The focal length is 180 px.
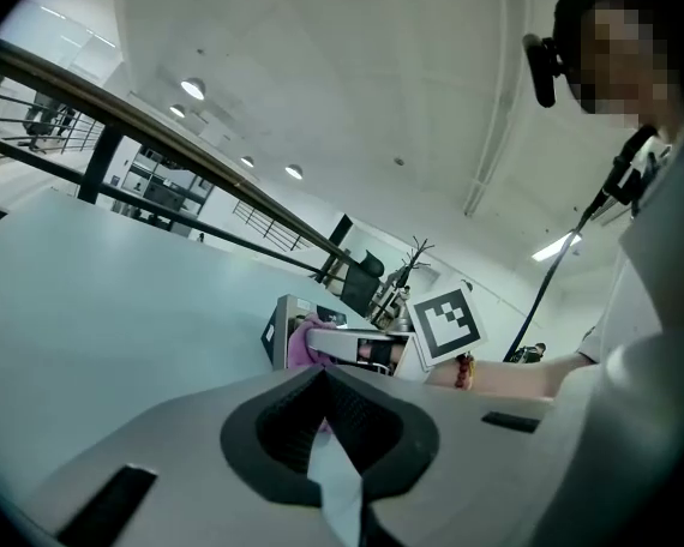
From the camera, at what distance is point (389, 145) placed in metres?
2.873

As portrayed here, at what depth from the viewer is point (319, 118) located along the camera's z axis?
282.0cm

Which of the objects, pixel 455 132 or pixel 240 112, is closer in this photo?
pixel 455 132

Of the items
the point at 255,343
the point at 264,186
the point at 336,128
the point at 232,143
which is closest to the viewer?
the point at 255,343

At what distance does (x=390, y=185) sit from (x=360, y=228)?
1584mm

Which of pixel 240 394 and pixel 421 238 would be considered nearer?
pixel 240 394

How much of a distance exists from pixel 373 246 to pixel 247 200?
4.584 metres

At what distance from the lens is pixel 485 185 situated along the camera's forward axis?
244.7 cm

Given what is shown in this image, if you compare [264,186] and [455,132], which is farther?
[264,186]

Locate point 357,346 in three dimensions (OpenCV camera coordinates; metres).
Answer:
(0.017, 0.077, 0.186)

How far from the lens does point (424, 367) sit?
0.148 metres

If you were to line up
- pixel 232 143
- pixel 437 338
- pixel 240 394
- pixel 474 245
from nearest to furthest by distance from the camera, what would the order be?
pixel 240 394 → pixel 437 338 → pixel 474 245 → pixel 232 143

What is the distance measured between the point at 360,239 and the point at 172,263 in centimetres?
507.3

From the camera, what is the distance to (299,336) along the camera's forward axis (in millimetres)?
224

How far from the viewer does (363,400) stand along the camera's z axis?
0.070 m

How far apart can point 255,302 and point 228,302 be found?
79mm

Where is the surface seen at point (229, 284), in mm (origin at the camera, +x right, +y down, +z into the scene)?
(-276, 29, 400)

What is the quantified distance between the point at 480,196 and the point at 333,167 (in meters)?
3.349

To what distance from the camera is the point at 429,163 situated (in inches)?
111.62

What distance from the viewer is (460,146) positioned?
218.5 cm

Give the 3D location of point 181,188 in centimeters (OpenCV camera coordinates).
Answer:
(-500.0, -269.0, 416.0)

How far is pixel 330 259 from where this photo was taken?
4.694 feet

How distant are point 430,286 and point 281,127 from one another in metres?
5.214
